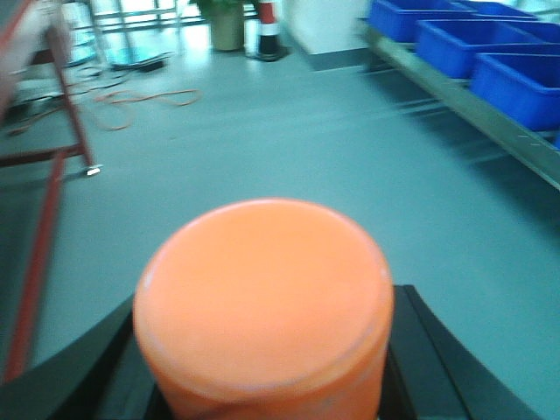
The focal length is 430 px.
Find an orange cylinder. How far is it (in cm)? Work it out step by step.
Pixel: (262, 289)
Endpoints: (134, 309), (393, 309)
Size in pixels = 393 − 134 = 259 px
True size ≈ 5.3 cm
Depth = focal length × true size ÷ size in pixels = 430 × 5.3 ÷ 259 = 8.8 cm
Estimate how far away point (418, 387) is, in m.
0.087
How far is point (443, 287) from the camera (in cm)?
144.5
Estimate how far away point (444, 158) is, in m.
2.012
